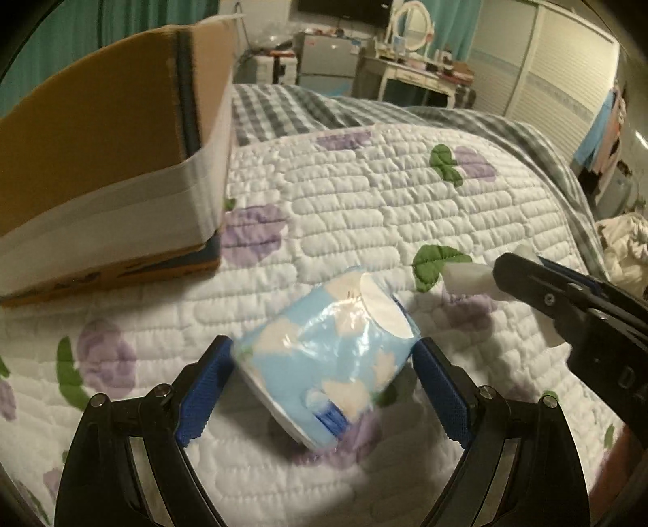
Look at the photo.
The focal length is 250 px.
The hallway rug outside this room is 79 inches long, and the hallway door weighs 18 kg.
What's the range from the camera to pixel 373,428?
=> 9.4 cm.
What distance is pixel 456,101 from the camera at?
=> 153.2 cm.
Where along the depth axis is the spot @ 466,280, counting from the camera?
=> 10.8 cm.
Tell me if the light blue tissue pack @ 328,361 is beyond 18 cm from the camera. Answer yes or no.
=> No.
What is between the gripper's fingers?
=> A light blue and white plastic-wrapped pack is between the gripper's fingers.
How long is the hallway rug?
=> The hallway rug is 79 inches long.
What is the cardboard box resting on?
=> A white quilted floral cover
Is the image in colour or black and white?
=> Colour
